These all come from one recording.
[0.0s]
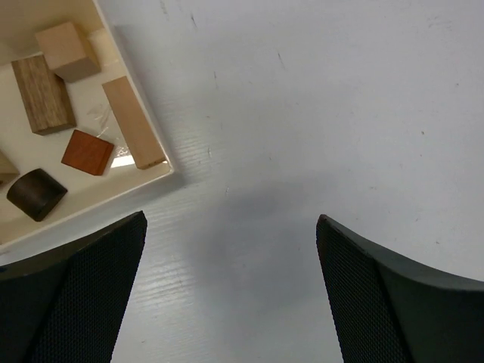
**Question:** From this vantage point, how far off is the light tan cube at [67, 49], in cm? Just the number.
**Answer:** 23.0

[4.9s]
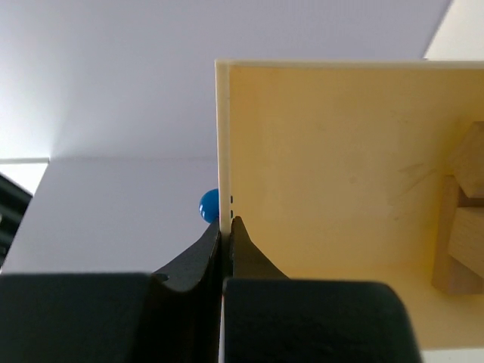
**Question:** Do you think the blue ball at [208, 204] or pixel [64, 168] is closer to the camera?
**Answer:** blue ball at [208, 204]

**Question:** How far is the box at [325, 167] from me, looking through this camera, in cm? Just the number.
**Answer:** 18.9

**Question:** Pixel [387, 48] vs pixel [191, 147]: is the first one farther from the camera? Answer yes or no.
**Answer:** no

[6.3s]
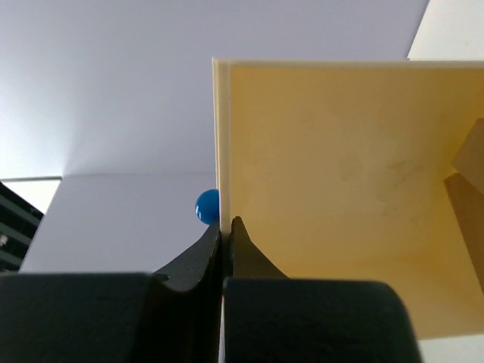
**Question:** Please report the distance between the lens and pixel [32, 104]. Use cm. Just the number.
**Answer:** 61.3

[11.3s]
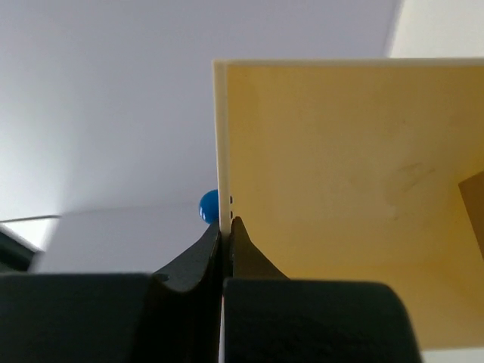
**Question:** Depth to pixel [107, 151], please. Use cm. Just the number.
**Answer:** 63.9

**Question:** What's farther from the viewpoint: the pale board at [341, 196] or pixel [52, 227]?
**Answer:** pixel [52, 227]

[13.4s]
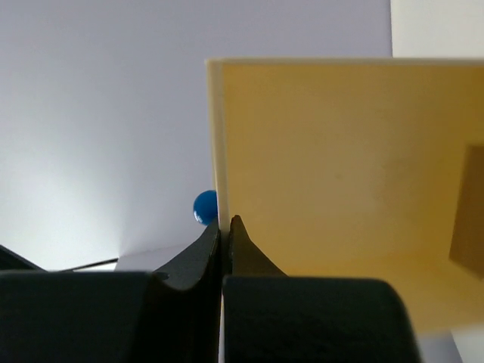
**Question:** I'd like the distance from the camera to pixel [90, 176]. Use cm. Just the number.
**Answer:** 68.7

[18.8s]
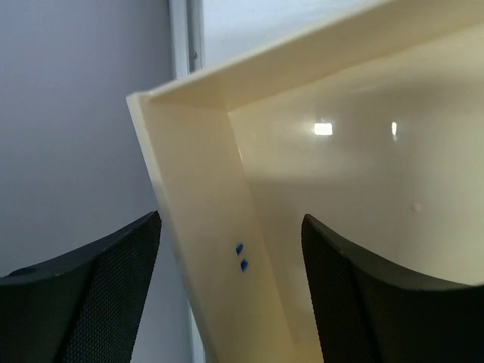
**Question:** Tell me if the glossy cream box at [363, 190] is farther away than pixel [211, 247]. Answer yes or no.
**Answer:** yes

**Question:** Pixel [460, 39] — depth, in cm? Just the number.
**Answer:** 12.3

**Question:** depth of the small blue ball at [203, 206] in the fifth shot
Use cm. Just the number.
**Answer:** 15.4

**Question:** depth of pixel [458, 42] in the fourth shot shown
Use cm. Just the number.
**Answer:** 27.1

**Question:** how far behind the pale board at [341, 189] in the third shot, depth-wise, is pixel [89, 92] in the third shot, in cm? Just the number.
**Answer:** 38.5

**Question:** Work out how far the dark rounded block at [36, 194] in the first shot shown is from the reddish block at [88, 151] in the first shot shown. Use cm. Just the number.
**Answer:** 5.2

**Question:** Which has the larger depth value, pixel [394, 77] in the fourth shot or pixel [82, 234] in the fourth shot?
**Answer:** pixel [82, 234] in the fourth shot

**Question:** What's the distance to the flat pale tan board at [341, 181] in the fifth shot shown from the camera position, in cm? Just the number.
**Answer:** 20.1

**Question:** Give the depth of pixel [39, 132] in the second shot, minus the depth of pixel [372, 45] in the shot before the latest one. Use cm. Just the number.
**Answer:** 23.7

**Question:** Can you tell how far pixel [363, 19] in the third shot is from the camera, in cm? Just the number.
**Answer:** 44.1

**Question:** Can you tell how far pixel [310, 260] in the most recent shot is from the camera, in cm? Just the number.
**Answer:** 12.8

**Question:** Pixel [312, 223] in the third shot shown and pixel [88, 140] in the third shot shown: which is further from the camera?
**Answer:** pixel [88, 140] in the third shot shown

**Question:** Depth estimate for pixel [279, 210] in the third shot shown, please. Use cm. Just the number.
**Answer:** 19.5

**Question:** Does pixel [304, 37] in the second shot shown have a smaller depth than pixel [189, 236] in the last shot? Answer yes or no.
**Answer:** no

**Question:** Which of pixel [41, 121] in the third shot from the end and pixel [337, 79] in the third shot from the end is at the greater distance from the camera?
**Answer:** pixel [41, 121] in the third shot from the end

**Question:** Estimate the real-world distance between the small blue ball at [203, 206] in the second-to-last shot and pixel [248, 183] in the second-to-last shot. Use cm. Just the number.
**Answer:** 4.4

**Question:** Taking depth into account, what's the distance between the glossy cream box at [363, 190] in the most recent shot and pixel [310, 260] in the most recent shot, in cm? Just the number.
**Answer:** 4.7

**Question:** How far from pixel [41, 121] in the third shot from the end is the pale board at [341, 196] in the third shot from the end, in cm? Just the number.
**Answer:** 58.2

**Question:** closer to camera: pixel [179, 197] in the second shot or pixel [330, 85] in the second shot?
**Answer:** pixel [330, 85] in the second shot

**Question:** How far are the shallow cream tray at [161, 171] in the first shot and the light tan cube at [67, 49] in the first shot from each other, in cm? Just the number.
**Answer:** 12.0

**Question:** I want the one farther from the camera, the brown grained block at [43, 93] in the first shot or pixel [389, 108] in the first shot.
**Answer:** pixel [389, 108] in the first shot

